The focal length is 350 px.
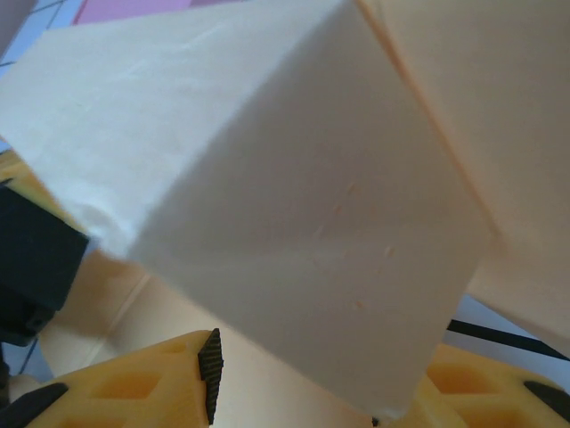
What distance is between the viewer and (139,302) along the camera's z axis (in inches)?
7.46

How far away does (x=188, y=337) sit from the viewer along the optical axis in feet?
0.274

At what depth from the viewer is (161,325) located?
0.580 ft

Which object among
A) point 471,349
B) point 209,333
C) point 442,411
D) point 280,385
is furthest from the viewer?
point 280,385

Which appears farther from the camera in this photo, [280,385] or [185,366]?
[280,385]

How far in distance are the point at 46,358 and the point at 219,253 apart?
23.1 cm

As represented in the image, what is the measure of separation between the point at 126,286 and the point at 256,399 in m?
0.101

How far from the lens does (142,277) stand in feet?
0.648

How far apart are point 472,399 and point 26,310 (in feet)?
0.547

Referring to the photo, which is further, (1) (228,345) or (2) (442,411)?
(1) (228,345)

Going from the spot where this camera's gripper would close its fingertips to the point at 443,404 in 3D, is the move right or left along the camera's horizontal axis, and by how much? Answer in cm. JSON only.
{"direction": "right", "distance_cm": 2.3}

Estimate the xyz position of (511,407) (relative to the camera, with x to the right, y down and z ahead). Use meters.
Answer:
(0.037, 0.031, 0.056)

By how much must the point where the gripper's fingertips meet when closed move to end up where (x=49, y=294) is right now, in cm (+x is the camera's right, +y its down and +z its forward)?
(-9.8, -0.3, 4.9)

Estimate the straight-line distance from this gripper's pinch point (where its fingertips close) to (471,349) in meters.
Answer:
0.065

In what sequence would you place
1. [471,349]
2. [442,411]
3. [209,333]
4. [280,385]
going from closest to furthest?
1. [442,411]
2. [209,333]
3. [471,349]
4. [280,385]

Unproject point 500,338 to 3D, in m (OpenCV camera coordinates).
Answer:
(0.071, 0.039, 0.114)

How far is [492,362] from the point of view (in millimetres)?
69

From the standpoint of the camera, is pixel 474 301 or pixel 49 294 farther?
pixel 49 294

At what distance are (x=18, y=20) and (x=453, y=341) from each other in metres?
0.725

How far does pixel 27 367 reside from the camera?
0.217 m

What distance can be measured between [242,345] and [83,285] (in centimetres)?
12.4

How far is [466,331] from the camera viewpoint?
0.119 m

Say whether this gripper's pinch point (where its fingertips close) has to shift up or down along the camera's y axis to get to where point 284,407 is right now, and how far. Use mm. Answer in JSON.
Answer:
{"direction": "down", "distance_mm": 40}

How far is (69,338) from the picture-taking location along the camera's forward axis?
0.672 feet

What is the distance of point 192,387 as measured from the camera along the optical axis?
0.069m

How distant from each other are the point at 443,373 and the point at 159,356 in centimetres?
5.8

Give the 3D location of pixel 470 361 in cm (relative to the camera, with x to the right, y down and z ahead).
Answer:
(3.7, 2.9, 7.0)
